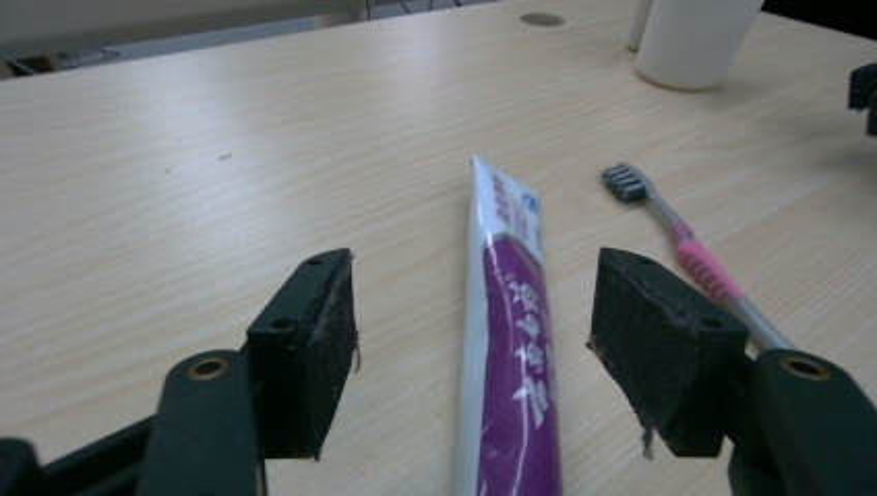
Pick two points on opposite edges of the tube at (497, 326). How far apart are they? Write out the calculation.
Physical size ≈ 3.3 cm
Edge pixels: (464, 326), (551, 326)
Size in the image = 551 - 464 = 87 px
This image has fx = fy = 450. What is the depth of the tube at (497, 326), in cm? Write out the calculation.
Distance from the camera = focal length * physical size / size in the image = 450 * 3.3 / 87 = 17.1 cm
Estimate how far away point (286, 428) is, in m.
0.072
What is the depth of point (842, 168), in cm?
29.0
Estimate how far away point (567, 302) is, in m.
0.204
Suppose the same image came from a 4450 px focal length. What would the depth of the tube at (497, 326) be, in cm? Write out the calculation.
Distance from the camera = focal length * physical size / size in the image = 4450 * 3.3 / 87 = 168.8 cm
